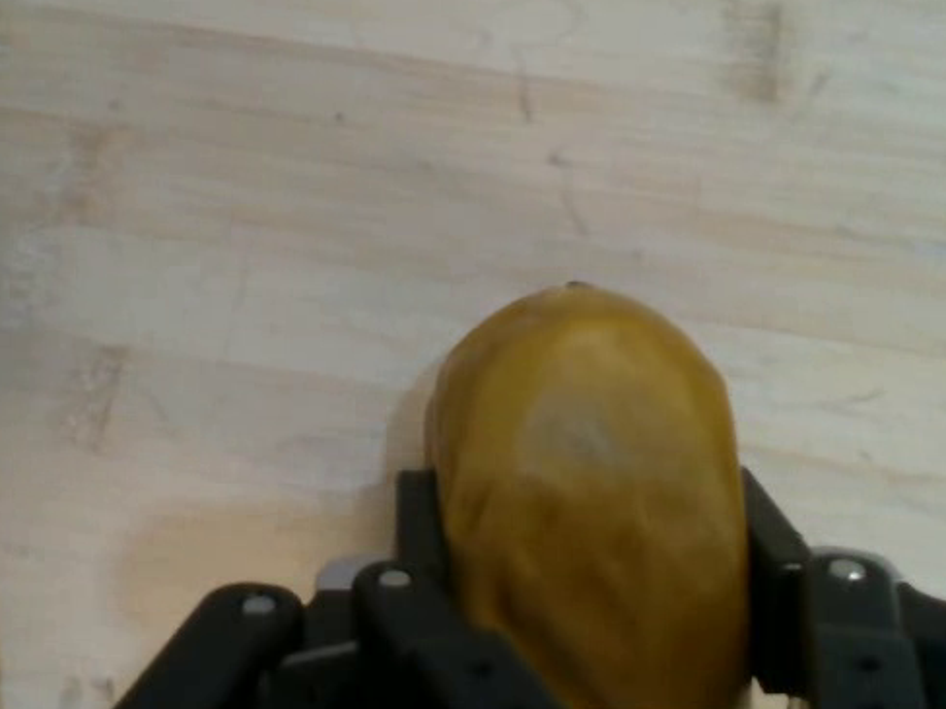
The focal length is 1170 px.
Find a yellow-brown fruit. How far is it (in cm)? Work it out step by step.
Position in the image: (591, 494)
Opposite edges: (441, 513), (742, 491)
Size in the image = √((742 - 441)² + (513 - 491)²) = 302 px
True size ≈ 3.9 cm
Depth = focal length · true size / size in the image = 1170 · 3.9 / 302 = 15.1 cm
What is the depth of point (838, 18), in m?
0.252
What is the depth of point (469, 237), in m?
0.250
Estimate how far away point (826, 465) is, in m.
0.237
